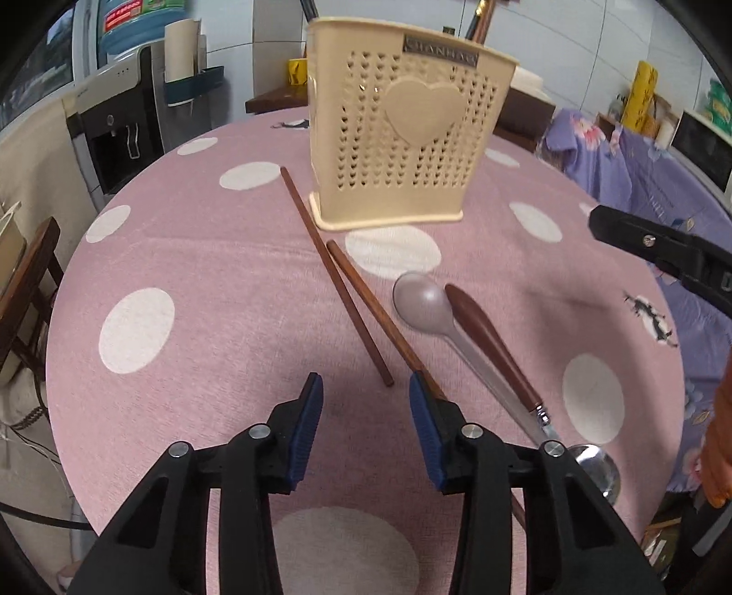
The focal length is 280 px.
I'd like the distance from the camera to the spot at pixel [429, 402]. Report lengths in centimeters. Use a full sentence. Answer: The estimated depth of the spot at pixel [429, 402] from the camera is 9.4 cm.
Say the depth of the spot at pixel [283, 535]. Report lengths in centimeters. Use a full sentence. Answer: The depth of the spot at pixel [283, 535] is 8.8 cm.
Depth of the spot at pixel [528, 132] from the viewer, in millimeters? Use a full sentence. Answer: The z-distance from the camera to the spot at pixel [528, 132] is 531 mm.
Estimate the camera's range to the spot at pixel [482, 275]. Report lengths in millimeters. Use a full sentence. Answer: Looking through the camera, the spot at pixel [482, 275] is about 194 mm away.
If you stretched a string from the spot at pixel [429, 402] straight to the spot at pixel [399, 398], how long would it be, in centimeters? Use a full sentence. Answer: The Euclidean distance from the spot at pixel [429, 402] to the spot at pixel [399, 398] measures 4.3 cm.
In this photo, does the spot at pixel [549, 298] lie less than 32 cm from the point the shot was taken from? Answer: Yes.
